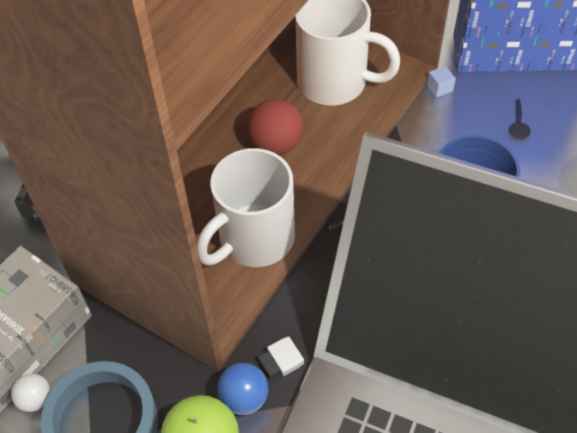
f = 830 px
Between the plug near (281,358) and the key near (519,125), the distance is 36.4 centimeters.
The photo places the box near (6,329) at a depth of 69.5 centimeters.
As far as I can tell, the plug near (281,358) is 72.5 centimeters from the camera.
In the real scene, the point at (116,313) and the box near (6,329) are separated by 10.6 centimeters, point to point.
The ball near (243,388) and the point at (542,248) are 26.0 centimeters apart.
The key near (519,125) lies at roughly 87.6 centimeters from the camera.
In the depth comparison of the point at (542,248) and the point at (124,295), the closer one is the point at (542,248).
